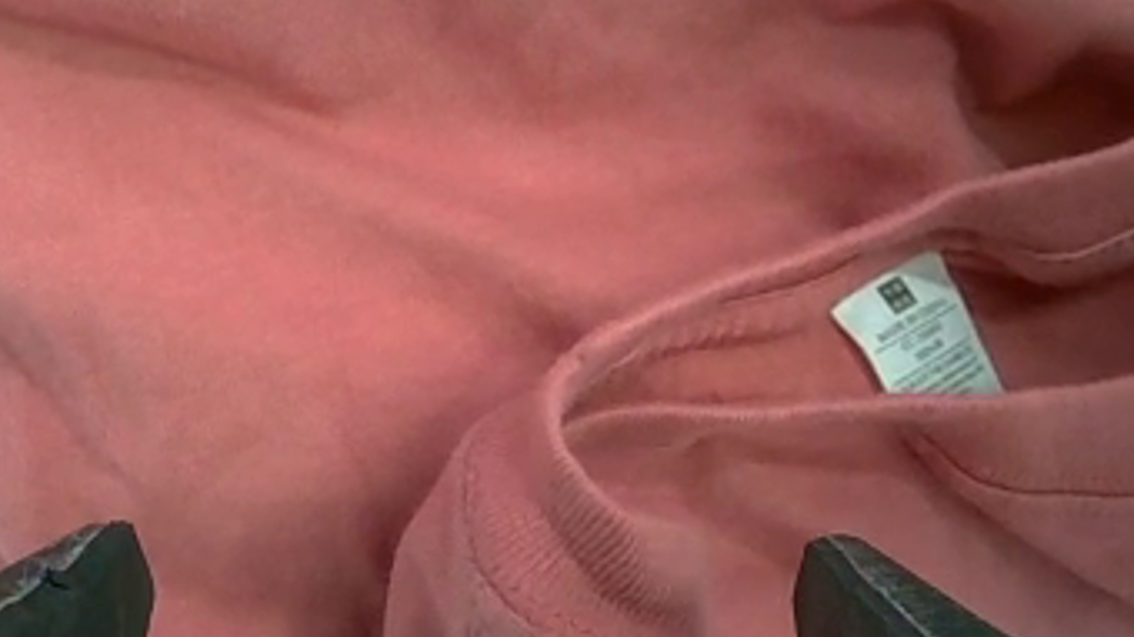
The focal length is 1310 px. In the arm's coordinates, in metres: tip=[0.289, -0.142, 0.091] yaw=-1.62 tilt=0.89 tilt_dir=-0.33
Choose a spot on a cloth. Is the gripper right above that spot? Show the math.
Cloth: pixel (385, 48)
Spot straight below the gripper: (449, 551)
Gap right in the picture ≈ 0.002 m
Gap up in the picture ≈ 0.068 m
Picture right, in the arm's axes = (cos(yaw), sin(yaw)) = (cos(-1.62), sin(-1.62)) = (-0.049, -0.999)
Picture up, in the arm's axes = (-sin(yaw), cos(yaw)) = (0.999, -0.049)
Move = gap right * picture right + gap up * picture up = 0.002 * (-0.049, -0.999) + 0.068 * (0.999, -0.049) = (0.068, -0.005) m
New position = tip + move = (0.289, -0.142) + (0.068, -0.005) = (0.357, -0.147) m
Distance to move = sqrt(0.068^2 + (-0.005)^2) = 0.068 m
Lined up (within 0.02 m)? 0.068 >= 0.02, so no
